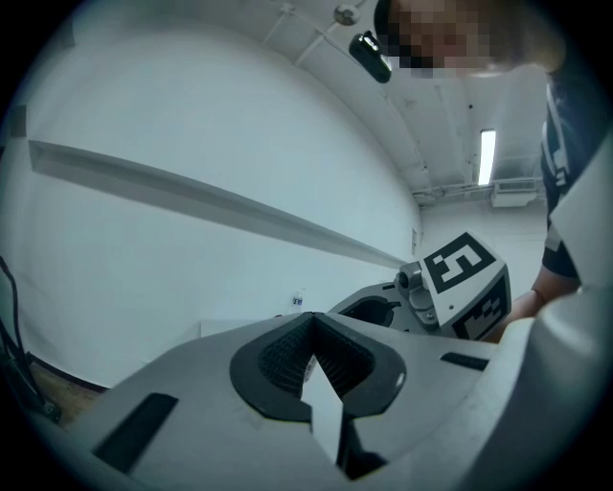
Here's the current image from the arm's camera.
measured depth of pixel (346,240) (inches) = 49.0
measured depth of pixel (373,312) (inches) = 6.4
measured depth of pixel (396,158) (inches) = 78.7
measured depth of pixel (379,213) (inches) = 61.3
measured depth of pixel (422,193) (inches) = 106.6
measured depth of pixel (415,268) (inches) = 4.9
